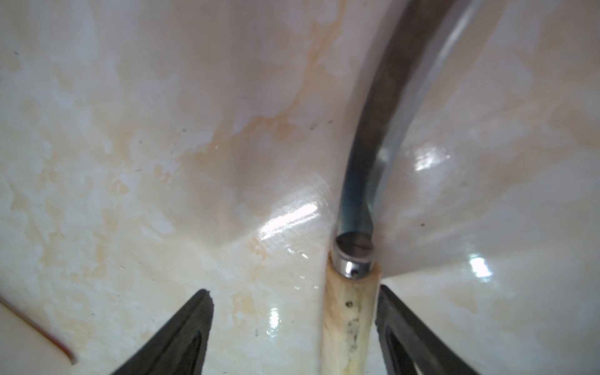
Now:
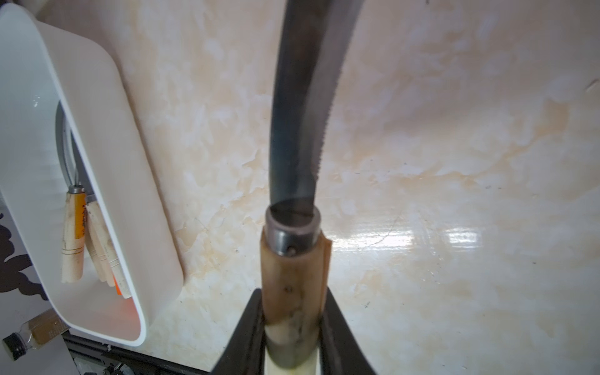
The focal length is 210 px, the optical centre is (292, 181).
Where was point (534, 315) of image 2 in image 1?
[443, 292]
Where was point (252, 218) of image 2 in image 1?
[73, 274]
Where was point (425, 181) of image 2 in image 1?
[226, 149]
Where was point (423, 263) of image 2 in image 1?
[288, 268]
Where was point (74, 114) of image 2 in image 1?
out of view
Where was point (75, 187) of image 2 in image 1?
out of view
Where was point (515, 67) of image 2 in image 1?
out of view
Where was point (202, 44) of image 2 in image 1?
out of view
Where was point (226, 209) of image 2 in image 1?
[41, 272]
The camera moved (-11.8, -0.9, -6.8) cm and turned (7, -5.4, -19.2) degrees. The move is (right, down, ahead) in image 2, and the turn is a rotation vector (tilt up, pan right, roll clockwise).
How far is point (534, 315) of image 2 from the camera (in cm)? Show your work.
Match in image 1: (443, 292)
Lens distortion: small, but non-square pixels can throw off triangulation
Depth ~ 15.2 cm
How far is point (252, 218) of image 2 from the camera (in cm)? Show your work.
Match in image 1: (73, 274)
Lens distortion: small
With the camera's turn undone = (73, 274) rotated by (-7, 5.4, 19.2) degrees = (83, 223)
Disparity in x = 83 - 252 = -169 px
Pixels from centre = 83 - 292 = -209 px
Depth = (focal length * move right - pixels from centre * move ahead) / disparity = (210 * (-11.8) - (-209) * (-6.8)) / (-169) = (-2478 - 1421.2) / (-169) = -3899.2 / (-169) = 23.1 cm
